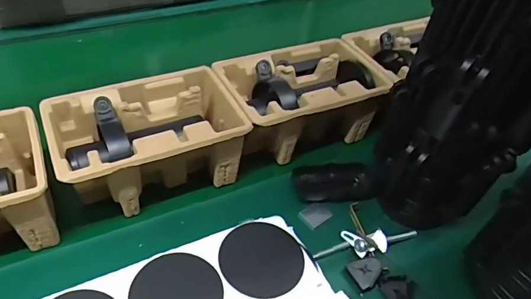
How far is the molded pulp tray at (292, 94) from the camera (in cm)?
59.3
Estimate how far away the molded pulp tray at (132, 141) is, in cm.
52.2
